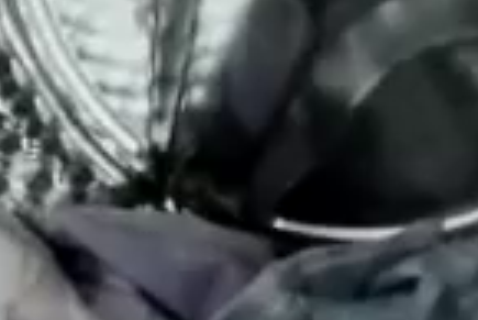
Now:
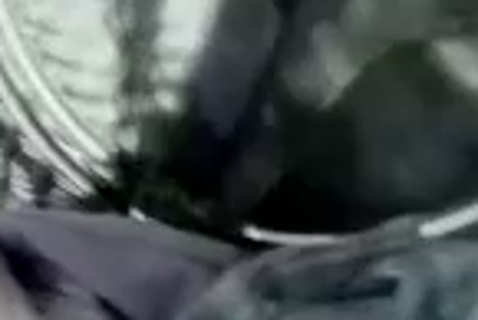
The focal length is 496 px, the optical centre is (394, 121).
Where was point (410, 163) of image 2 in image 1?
[431, 162]
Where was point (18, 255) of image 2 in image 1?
[65, 249]
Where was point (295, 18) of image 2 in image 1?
[323, 20]
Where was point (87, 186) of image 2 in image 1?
[121, 177]
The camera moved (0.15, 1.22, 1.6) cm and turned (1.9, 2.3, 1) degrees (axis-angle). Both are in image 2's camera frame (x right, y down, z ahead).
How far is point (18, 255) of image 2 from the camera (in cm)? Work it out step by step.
Match in image 1: (65, 249)
Lens distortion: too large to triangulate
Estimated depth ≈ 17.7 cm
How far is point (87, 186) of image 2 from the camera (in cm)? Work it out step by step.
Match in image 1: (121, 177)
Lens distortion: too large to triangulate
Estimated depth ≈ 36.0 cm
